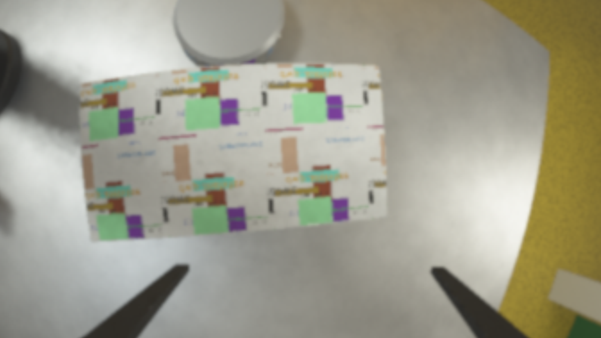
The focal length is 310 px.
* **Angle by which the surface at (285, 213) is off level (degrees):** 0 degrees
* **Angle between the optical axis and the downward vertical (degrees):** 11 degrees
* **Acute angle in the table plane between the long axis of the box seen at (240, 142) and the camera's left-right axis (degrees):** 4 degrees
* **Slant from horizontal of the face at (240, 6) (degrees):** 0 degrees
